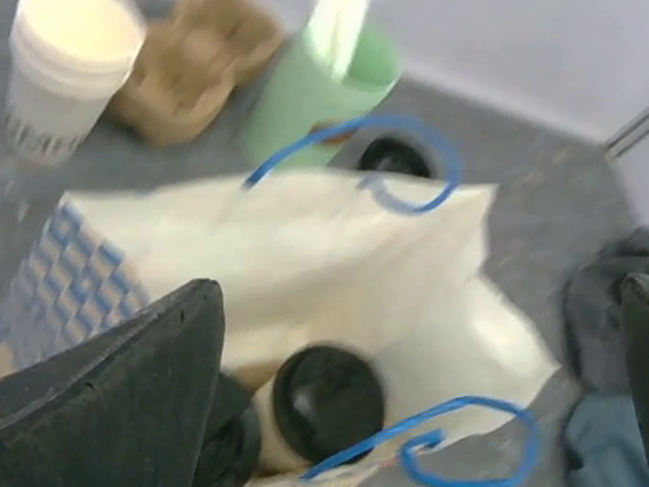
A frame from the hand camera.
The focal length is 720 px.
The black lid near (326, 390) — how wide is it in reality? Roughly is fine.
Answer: 3 inches
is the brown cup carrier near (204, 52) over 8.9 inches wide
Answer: No
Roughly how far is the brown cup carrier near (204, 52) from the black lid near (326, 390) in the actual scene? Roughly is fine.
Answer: 15 inches
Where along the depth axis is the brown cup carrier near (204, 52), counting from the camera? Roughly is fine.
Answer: 28 inches
